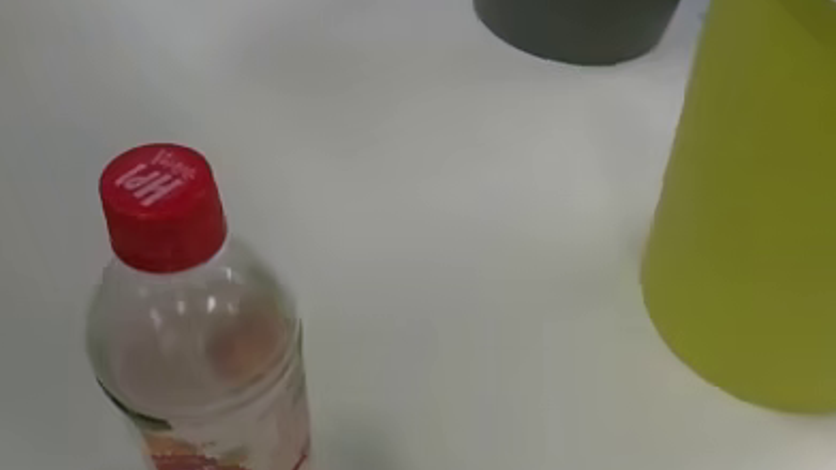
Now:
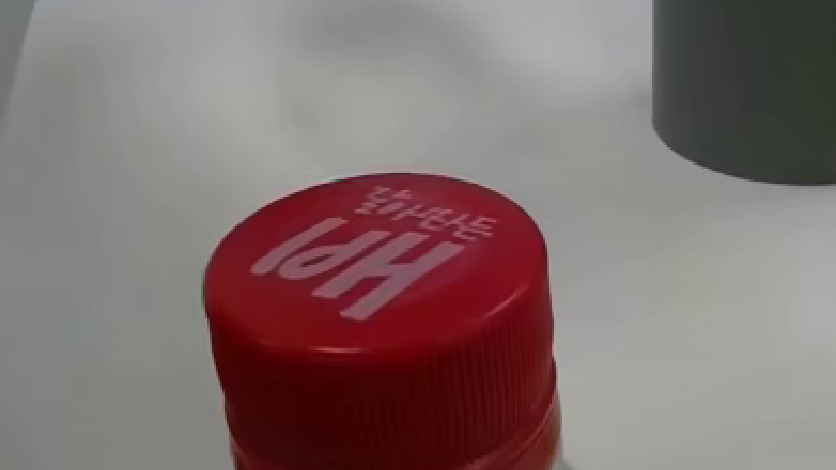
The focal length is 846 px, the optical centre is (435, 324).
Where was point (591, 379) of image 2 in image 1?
[370, 201]
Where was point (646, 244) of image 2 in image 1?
[438, 101]
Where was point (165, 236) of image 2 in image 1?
[60, 54]
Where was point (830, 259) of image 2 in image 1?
[567, 128]
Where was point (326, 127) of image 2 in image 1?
out of view
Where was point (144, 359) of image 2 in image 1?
[44, 158]
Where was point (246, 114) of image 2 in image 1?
out of view
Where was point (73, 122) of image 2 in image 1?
out of view
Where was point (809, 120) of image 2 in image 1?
[573, 16]
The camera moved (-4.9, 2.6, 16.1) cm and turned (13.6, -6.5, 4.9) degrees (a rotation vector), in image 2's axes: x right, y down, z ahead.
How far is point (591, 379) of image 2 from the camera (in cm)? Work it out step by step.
Same point in image 1: (370, 201)
Lens distortion: small
With the camera's turn undone = (370, 201) rotated by (-13.6, 6.5, -4.9) degrees = (465, 405)
Parallax in x = 465 - 591 = -126 px
Pixels from centre = 465 - 435 = 30 px
Depth = (focal length * move right - pixels from centre * move ahead) / parallax = (846 * (-4.9) - 30 * 16.1) / (-126) = (-4145.4 - 483) / (-126) = -4628.4 / (-126) = 36.7 cm
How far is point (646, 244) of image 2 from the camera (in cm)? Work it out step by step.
Same point in image 1: (438, 101)
Lens distortion: small
With the camera's turn undone = (438, 101) rotated by (-13.6, 6.5, -4.9) degrees = (523, 303)
Parallax in x = 523 - 646 = -123 px
Pixels from centre = 523 - 435 = 88 px
Depth = (focal length * move right - pixels from centre * move ahead) / parallax = (846 * (-4.9) - 88 * 16.1) / (-123) = (-4145.4 - 1416.8) / (-123) = -5562.2 / (-123) = 45.2 cm
